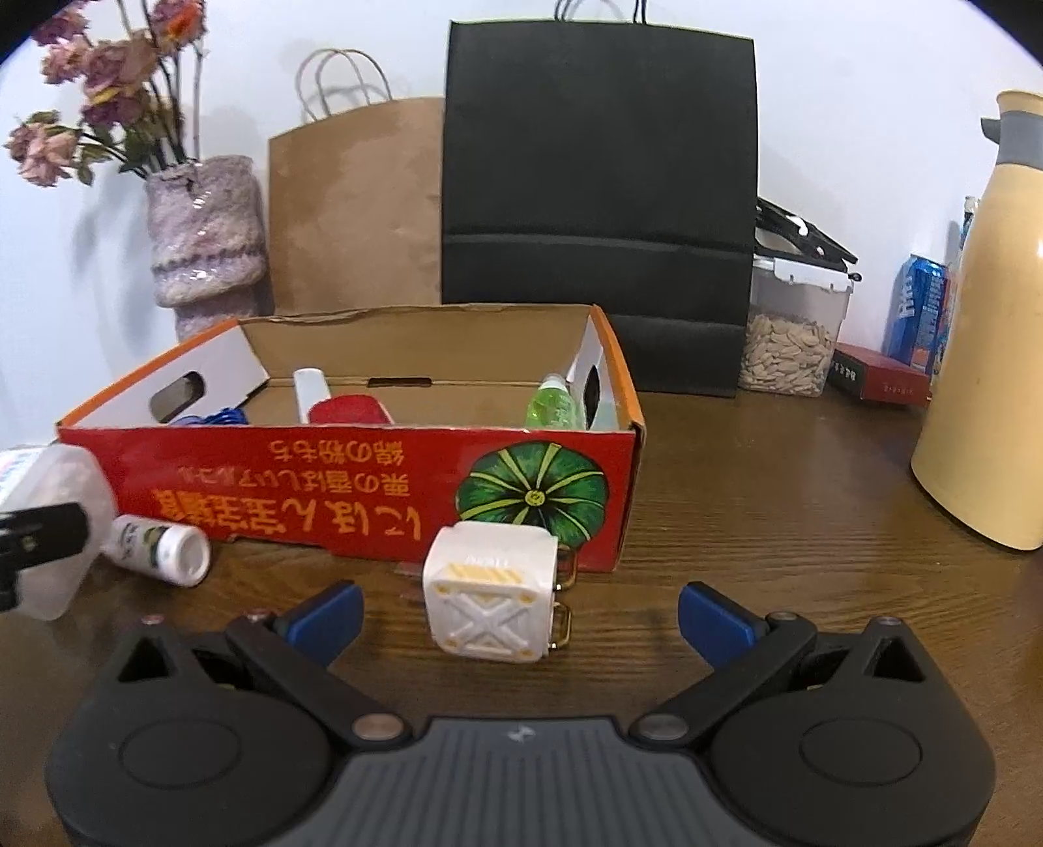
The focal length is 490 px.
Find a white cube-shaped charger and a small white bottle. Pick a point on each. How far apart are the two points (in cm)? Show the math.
White cube-shaped charger: pixel (493, 593), depth ≈ 15.3 cm
Small white bottle: pixel (163, 545), depth ≈ 17.8 cm
Offset in the image plane ≈ 15.7 cm
Depth offset = 17.8 - 15.3 = 2.5 cm
Straight-line distance = √(offset in the image plane² + depth offset²) = √(15.7² + 2.5²) = 15.9 cm
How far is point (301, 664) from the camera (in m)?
0.069
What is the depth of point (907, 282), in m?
0.397
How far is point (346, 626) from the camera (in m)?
0.118
